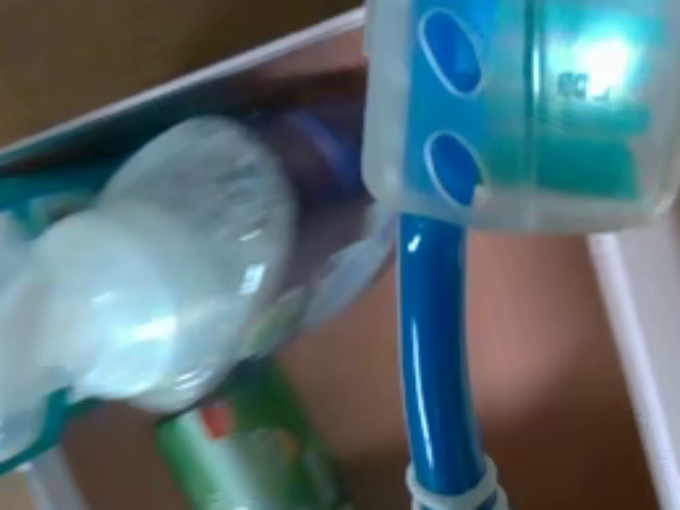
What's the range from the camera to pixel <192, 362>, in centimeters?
19.4 centimeters.
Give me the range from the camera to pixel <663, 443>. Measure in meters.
0.178 meters.
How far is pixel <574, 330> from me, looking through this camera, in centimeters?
27.4 centimeters.
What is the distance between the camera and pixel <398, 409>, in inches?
12.3 inches.
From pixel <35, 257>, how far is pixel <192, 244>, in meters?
0.032 meters.
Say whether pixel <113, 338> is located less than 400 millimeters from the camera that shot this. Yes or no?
Yes.
